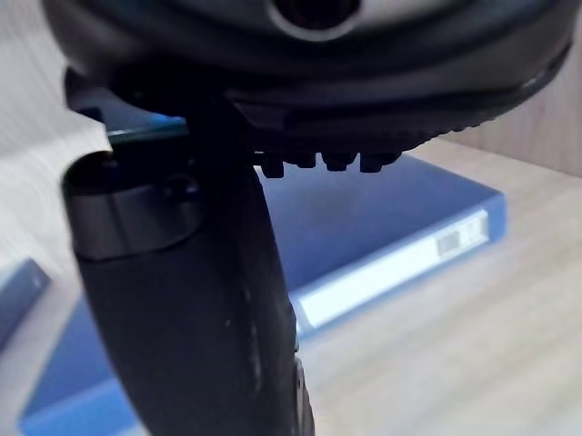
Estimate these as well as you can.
<question>Of the two, the spot at (495,234) and the spot at (211,360), which one is farther back?</question>
<answer>the spot at (495,234)</answer>
<question>Not the pixel distance, the real one: how far is the spot at (495,234) from the spot at (357,42)? Measure in inches.</question>
<answer>approximately 9.0 inches</answer>
<question>Can you tell how far the spot at (357,42) is from the camera? Measure in inches.</question>
<answer>approximately 1.6 inches</answer>
<question>Camera-to-spot at (431,69) range? Measure in inches.</question>
<answer>approximately 1.7 inches</answer>
<question>Depth reading at the spot at (205,379)? Measure in inches.</question>
<answer>approximately 2.0 inches</answer>
